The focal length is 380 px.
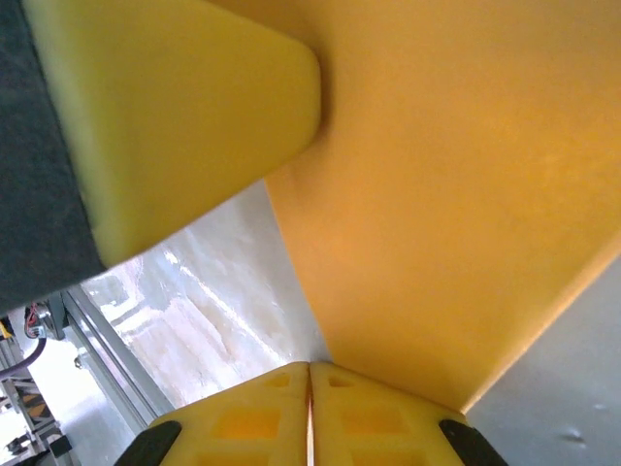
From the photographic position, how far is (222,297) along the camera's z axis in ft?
0.368

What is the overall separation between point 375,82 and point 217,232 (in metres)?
0.061

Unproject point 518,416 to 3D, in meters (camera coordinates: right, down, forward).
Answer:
(0.033, 0.028, 0.059)

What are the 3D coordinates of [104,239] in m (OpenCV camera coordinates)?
(-0.024, 0.000, 0.045)

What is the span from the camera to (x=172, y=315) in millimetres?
144

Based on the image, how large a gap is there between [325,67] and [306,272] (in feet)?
0.136

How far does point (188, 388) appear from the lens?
0.520 feet

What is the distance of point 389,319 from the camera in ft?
0.234

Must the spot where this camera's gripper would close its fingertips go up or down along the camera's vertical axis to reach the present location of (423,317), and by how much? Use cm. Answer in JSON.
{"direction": "up", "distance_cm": 2.1}

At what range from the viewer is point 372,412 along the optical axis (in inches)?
2.72

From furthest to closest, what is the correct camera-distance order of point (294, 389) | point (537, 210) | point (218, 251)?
point (218, 251)
point (294, 389)
point (537, 210)

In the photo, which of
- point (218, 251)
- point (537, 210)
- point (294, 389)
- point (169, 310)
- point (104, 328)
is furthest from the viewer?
point (104, 328)

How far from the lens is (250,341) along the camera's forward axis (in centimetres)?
10.9

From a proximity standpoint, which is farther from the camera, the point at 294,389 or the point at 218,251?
the point at 218,251

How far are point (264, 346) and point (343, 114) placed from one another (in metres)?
0.068

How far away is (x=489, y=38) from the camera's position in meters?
0.046

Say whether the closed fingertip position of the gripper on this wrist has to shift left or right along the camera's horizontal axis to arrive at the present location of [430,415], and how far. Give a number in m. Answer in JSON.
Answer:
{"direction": "right", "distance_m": 0.020}

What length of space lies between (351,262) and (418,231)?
0.017m

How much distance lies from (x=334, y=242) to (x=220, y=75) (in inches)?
1.49

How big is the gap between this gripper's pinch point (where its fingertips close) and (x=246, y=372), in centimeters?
3.2

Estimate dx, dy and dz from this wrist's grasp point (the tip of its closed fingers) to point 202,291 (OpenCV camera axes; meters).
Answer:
(-0.035, -0.018, 0.027)

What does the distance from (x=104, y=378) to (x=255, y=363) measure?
0.702 ft

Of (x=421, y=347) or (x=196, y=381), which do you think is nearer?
(x=421, y=347)

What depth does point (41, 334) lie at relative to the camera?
0.327 m

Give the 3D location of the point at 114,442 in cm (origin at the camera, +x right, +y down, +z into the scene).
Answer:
(-17.2, 18.0, 33.2)

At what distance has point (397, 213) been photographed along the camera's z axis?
62 millimetres

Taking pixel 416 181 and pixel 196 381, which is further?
pixel 196 381
